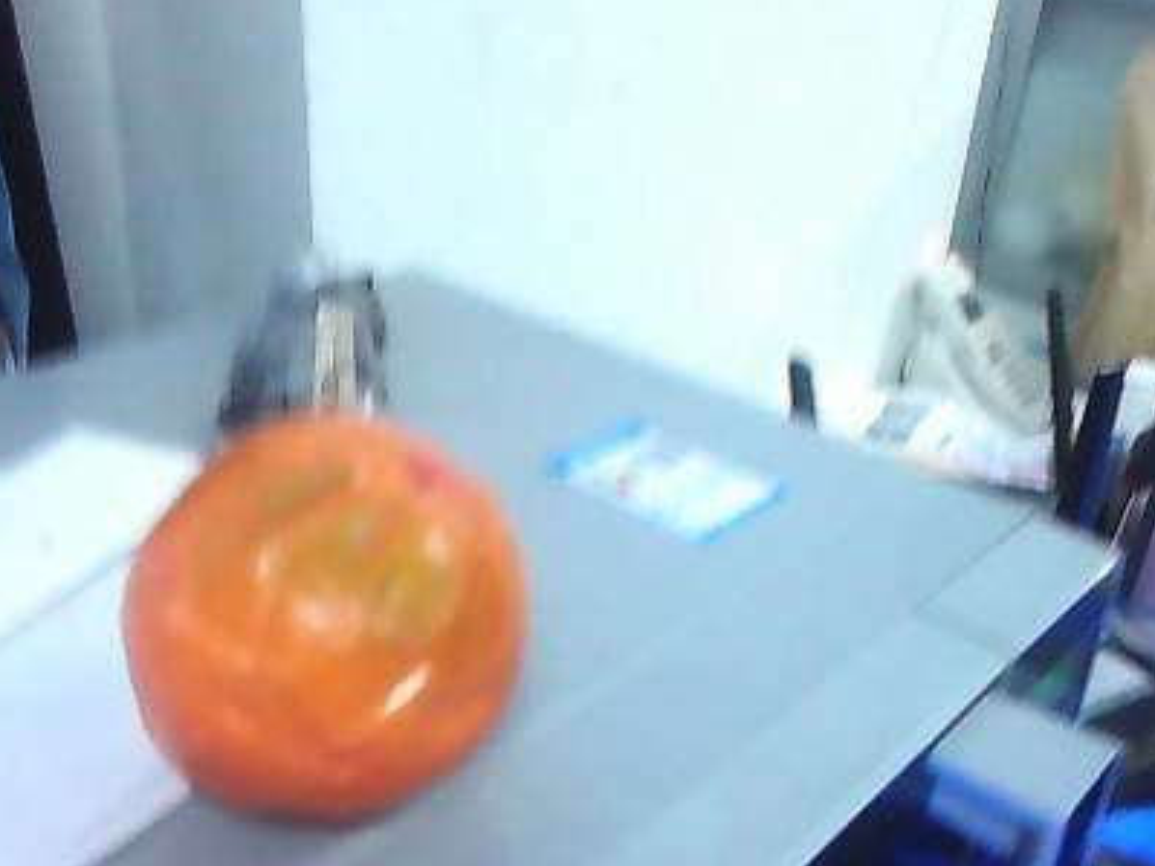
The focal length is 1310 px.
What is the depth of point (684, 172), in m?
0.80
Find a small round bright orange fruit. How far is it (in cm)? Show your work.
Position in the image: (325, 609)
Edges: (194, 781), (455, 468)
Span in pixels = sqrt((455 - 194)^2 + (781 - 468)^2) = 408 px
Real span ≈ 7.5 cm
Distance = focal length * real span / span in pixels = 1310 * 7.5 / 408 = 24.1 cm
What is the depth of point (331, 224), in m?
0.62
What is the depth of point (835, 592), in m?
0.35
